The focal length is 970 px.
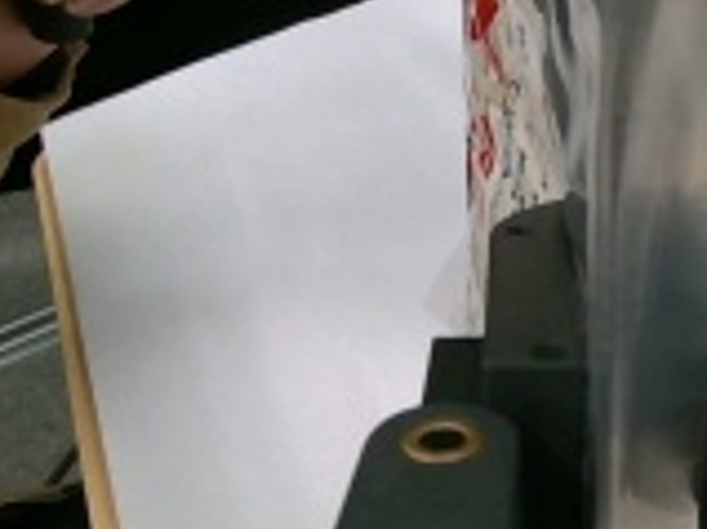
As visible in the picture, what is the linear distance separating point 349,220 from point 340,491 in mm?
157

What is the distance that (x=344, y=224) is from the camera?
0.503 metres

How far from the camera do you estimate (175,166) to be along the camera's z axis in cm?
57.9

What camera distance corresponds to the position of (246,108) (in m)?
0.600

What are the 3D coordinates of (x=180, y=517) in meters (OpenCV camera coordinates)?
(-0.066, 0.100, 0.409)

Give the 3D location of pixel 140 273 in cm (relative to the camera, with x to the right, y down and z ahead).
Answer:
(-10.6, 0.4, 52.3)

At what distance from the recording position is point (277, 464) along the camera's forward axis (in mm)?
411

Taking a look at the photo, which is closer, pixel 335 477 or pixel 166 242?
pixel 335 477

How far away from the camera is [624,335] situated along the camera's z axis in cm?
8.1

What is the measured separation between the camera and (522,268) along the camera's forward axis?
0.328 ft

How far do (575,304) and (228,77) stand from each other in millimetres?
565

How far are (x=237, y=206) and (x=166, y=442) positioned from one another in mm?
146

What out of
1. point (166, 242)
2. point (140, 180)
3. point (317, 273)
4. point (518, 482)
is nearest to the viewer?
point (518, 482)

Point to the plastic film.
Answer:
[669, 233]

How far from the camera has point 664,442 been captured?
8.4 cm

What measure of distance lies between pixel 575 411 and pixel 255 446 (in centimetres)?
35.1

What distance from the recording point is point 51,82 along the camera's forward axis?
0.408 meters

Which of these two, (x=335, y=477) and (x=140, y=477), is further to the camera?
(x=140, y=477)
